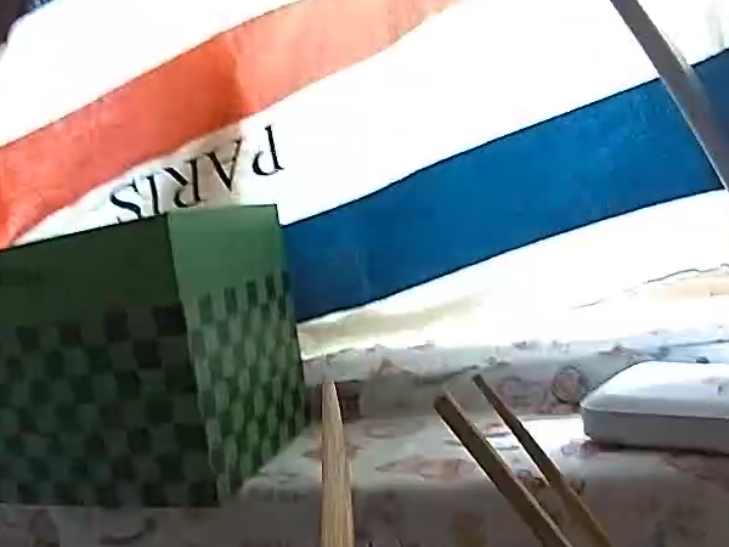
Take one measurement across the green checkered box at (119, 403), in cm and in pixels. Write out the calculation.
Real size ≈ 12.8 cm
Endpoints: (90, 231), (136, 504)
Apparent size = √((136 - 90)² + (504 - 231)²) = 277 px
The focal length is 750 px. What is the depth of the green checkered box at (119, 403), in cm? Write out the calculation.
Distance from the camera = focal length × real size / apparent size = 750 × 12.8 / 277 = 34.7 cm
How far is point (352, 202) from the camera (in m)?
0.44
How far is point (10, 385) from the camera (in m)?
0.35
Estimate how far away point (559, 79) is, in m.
0.36
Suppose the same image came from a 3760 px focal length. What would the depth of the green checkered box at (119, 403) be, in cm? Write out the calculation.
Distance from the camera = focal length × real size / apparent size = 3760 × 12.8 / 277 = 173.7 cm
